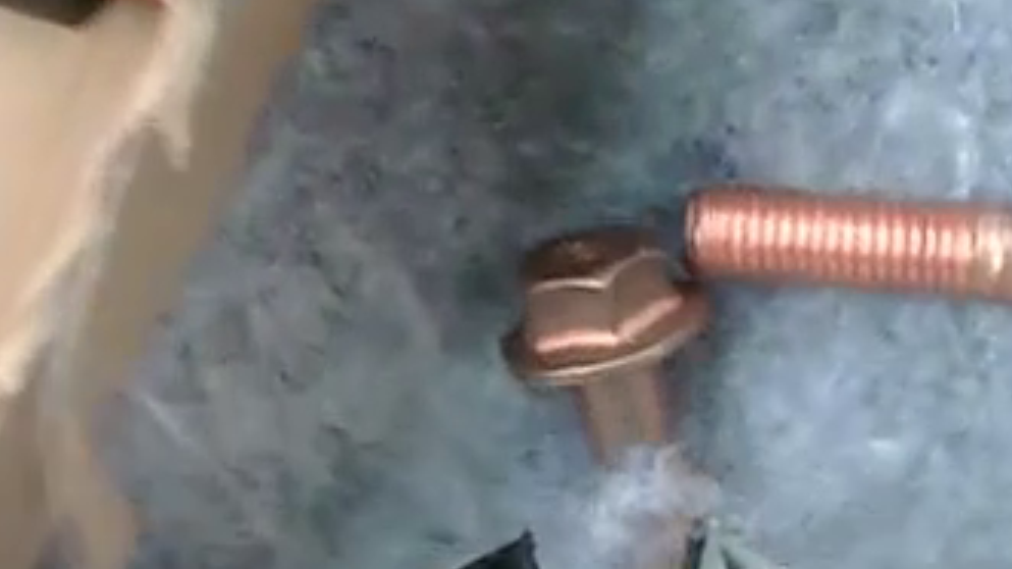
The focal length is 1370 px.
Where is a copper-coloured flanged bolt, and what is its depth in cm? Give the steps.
Pixel: (606, 304)
Edges: (531, 251), (665, 389)
Size in the image = √((665 - 531)² + (389 - 251)²) = 192 px
True size ≈ 1.9 cm
Distance from the camera = focal length × true size / size in the image = 1370 × 1.9 / 192 = 13.6 cm
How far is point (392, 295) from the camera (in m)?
0.146
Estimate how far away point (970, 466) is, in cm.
14.7
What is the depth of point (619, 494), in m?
0.152
